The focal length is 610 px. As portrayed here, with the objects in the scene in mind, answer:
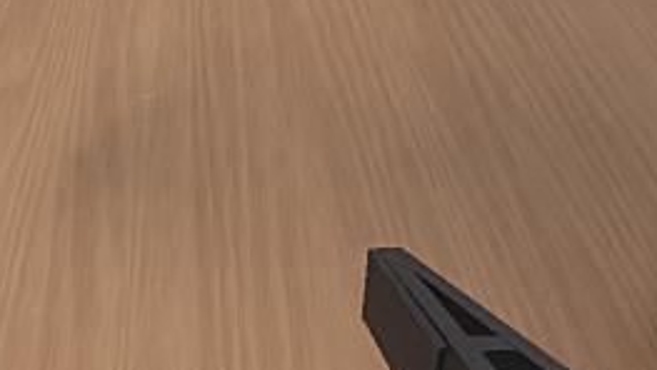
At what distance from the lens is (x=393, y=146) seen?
0.615 ft

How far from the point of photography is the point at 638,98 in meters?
0.21

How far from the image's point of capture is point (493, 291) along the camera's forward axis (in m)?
0.16

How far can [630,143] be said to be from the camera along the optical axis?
0.658 ft

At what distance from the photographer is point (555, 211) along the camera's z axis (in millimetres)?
180

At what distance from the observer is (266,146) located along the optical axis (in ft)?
0.59

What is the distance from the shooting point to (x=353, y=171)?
7.05 inches
